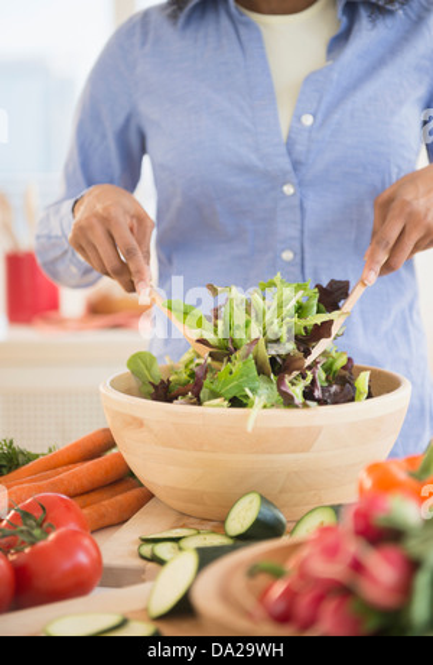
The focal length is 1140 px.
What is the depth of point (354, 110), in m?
1.53
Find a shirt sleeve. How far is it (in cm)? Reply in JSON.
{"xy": [97, 153], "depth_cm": 168.0}
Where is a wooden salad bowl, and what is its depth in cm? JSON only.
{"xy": [254, 456], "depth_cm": 109.0}
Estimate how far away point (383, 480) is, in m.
0.90
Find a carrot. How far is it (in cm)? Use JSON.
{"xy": [75, 479], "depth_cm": 125.3}
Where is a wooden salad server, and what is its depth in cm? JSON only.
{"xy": [335, 327], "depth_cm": 121.2}
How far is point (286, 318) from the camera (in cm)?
120.2
